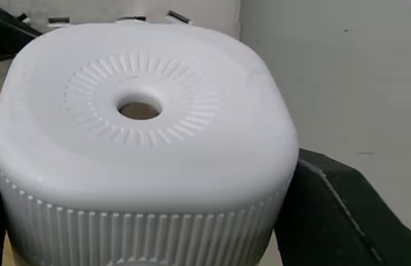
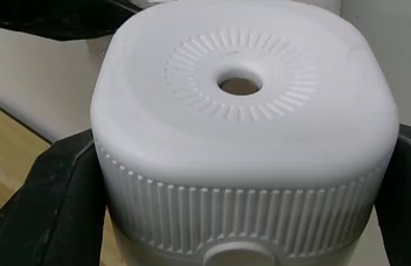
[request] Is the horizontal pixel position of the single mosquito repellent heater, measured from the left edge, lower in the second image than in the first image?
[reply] no
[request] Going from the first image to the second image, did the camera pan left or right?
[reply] left
